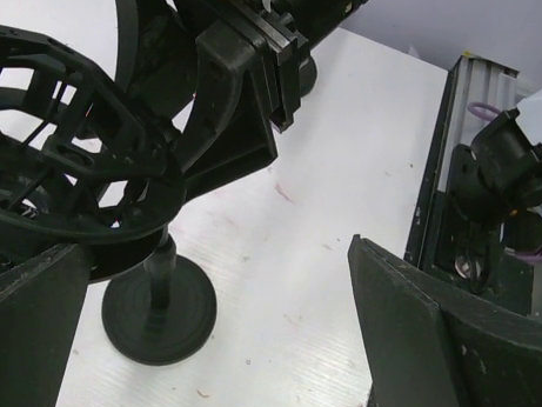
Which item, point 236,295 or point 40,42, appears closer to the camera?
point 40,42

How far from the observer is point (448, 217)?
57.0 cm

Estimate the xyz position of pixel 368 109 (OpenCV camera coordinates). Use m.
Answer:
(0.136, -0.132, 0.656)

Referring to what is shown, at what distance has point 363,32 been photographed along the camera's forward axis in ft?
2.583

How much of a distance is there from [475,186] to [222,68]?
44.9 cm

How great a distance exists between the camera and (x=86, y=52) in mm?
609

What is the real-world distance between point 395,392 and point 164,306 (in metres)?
0.356

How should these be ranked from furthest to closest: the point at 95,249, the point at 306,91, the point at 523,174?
the point at 306,91, the point at 523,174, the point at 95,249

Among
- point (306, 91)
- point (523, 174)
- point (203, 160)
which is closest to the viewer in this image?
point (203, 160)

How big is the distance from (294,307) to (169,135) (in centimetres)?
31.4

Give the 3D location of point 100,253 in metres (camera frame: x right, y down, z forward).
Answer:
(-0.062, 0.018, 0.164)

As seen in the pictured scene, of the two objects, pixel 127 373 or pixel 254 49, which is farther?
pixel 127 373

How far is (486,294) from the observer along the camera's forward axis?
20.83 inches

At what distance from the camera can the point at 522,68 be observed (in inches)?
29.55

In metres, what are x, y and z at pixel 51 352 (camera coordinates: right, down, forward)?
(-0.058, 0.039, 0.117)

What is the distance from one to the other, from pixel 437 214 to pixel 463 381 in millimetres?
524

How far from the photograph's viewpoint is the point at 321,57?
0.697 m

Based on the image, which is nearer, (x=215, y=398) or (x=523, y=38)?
(x=215, y=398)

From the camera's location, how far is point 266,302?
1.558 feet

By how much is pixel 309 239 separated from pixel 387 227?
0.100 m

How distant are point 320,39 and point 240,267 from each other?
0.316 meters

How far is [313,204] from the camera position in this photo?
1.809 feet

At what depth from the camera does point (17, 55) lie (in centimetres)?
17.2
